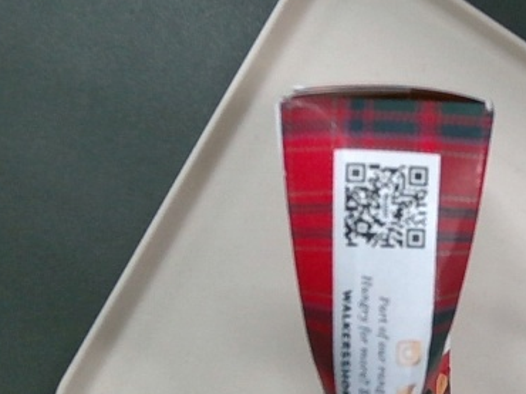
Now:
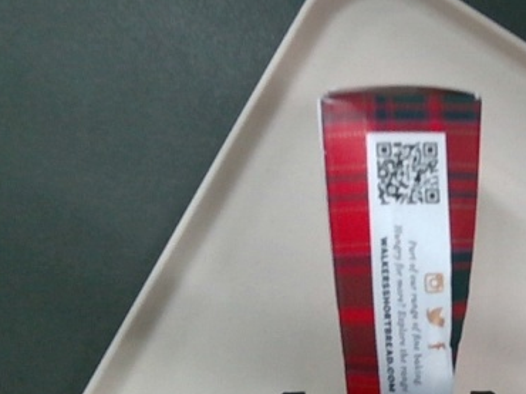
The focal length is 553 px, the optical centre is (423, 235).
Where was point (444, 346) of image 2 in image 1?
moved
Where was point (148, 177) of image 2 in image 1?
[144, 141]
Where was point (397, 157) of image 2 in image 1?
moved
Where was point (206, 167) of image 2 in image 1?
[199, 132]
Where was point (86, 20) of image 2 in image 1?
out of view
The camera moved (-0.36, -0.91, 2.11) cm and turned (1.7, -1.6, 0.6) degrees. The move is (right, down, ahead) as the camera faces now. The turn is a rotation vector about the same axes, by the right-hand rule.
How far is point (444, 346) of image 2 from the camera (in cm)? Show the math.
Match in image 1: it moved, so can't triangulate
Depth ≈ 13.1 cm
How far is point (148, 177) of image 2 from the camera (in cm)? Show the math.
Match in image 1: (144, 141)
Lens distortion: small
With the camera's turn undone = (144, 141) rotated by (-1.7, 1.6, -0.6) degrees = (163, 162)
Shift in x = 163 − 148 = 15 px
Pixels from centre = 163 − 423 = -260 px
Depth = (focal length × move right − pixels from centre × move ahead) / shift = (553 × (-0.36) − (-260) × 2.11) / 15 = (-199.08 − (-548.6)) / 15 = 349.52 / 15 = 23.3 cm
